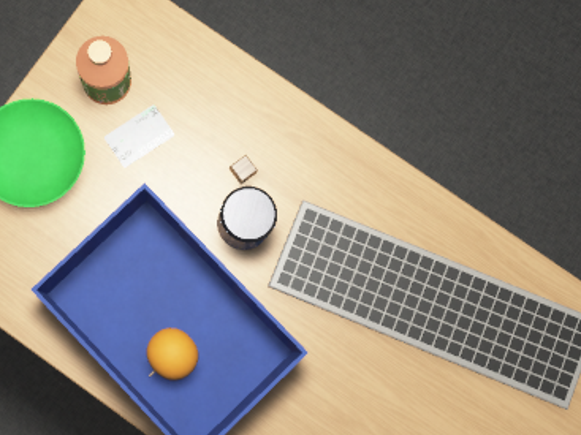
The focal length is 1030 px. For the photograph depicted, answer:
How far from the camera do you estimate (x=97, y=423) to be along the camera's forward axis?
2.209 meters

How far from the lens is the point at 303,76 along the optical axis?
92.76 inches

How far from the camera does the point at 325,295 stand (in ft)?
4.687

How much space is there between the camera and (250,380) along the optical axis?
1.417 m

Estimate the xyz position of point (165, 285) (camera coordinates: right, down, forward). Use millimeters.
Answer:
(-173, 95, 1419)

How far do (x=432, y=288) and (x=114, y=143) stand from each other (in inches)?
19.08

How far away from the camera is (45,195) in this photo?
1402 mm

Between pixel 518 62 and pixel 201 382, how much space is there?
4.337 feet

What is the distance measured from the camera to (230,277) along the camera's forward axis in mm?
1317

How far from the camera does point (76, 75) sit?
4.741ft

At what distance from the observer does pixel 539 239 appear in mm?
2369

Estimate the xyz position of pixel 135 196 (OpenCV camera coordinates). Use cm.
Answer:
(-19.9, -2.6, 131.5)

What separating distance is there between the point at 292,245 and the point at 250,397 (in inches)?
8.63

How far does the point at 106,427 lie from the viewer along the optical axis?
2.210m

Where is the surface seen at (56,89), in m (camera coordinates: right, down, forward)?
(-0.333, -0.183, 1.439)
